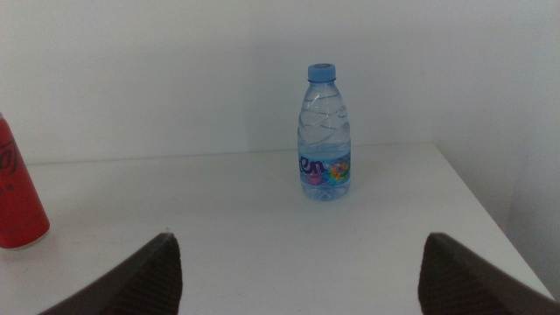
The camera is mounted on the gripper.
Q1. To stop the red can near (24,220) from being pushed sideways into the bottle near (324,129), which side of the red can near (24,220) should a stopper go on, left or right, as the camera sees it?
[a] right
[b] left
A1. a

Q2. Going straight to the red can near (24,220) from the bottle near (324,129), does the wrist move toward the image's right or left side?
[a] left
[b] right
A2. a

